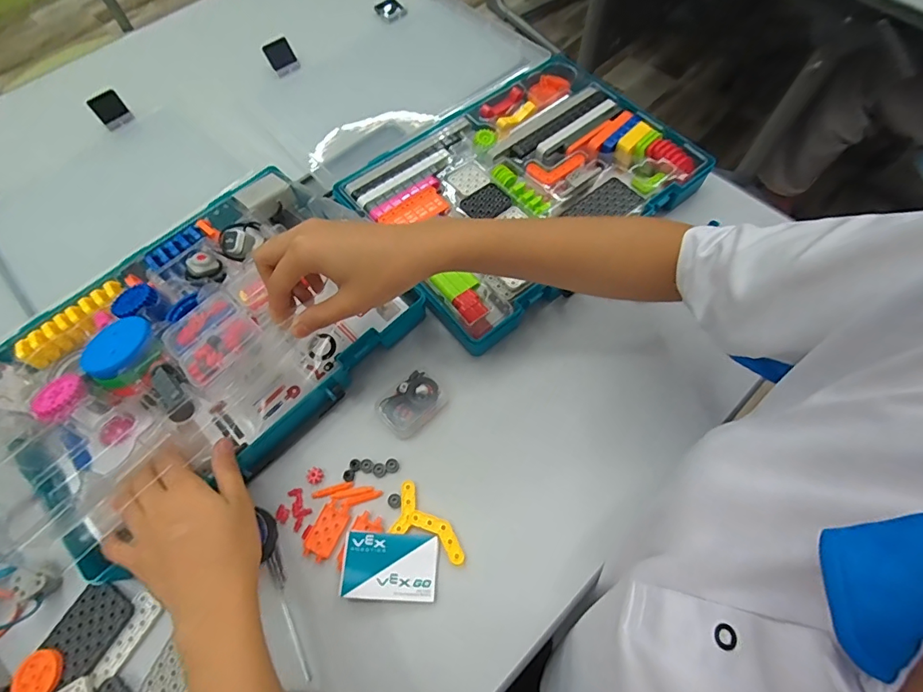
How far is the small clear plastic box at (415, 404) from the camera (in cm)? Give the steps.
Edges: (387, 427), (436, 381)
True size ≈ 6.4 cm
Apparent size = √((436 − 387)² + (427 − 381)²) = 67 px
Focal length ≈ 460 px
Depth = focal length × true size / apparent size = 460 × 6.4 / 67 = 43.9 cm
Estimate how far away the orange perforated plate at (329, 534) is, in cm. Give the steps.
Edges: (343, 500), (312, 556)
True size ≈ 5.6 cm
Apparent size = √((343 − 312)² + (556 − 500)²) = 64 px
Depth = focal length × true size / apparent size = 460 × 5.6 / 64 = 40.2 cm
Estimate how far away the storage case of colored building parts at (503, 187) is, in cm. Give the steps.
Edges: (433, 314), (674, 131)
True size ≈ 35.5 cm
Apparent size = √((674 − 433)² + (314 − 131)²) = 303 px
Depth = focal length × true size / apparent size = 460 × 35.5 / 303 = 53.9 cm
